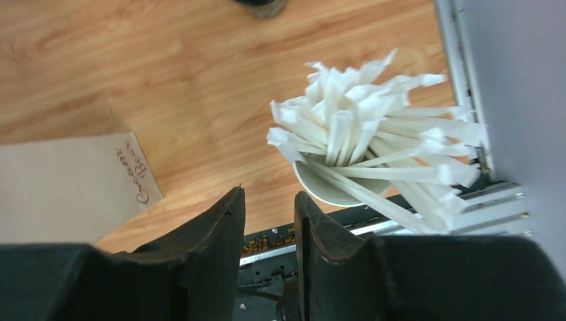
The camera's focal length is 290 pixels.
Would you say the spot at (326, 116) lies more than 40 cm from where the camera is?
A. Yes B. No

B

